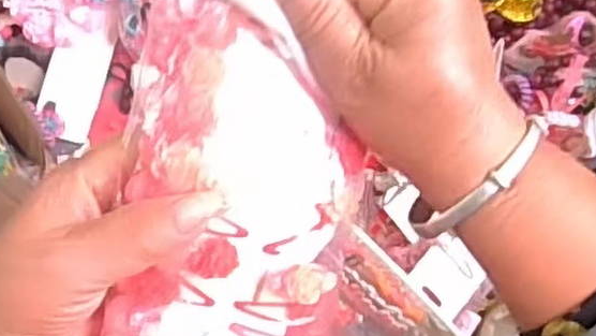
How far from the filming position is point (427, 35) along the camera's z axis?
0.264 meters

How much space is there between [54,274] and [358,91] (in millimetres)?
127

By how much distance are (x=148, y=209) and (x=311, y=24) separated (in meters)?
0.089

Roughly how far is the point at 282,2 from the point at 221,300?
0.398 ft

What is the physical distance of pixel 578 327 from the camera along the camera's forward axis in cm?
28.2

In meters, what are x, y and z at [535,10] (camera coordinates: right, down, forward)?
(0.261, -0.173, 0.851)

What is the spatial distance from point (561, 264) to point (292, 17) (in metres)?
0.134

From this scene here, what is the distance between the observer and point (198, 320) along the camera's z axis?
0.303 m

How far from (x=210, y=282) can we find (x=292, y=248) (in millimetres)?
38

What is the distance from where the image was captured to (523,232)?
27.6 centimetres

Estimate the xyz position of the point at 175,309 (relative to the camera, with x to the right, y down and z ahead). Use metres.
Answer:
(-0.051, 0.059, 0.300)

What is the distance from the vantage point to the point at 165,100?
275 mm

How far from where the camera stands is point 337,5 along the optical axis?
272 millimetres

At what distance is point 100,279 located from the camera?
0.846ft

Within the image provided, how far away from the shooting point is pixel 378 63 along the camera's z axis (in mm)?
267

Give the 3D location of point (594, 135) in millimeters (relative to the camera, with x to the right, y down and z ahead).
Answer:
(290, -30, 749)

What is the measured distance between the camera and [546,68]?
825 mm
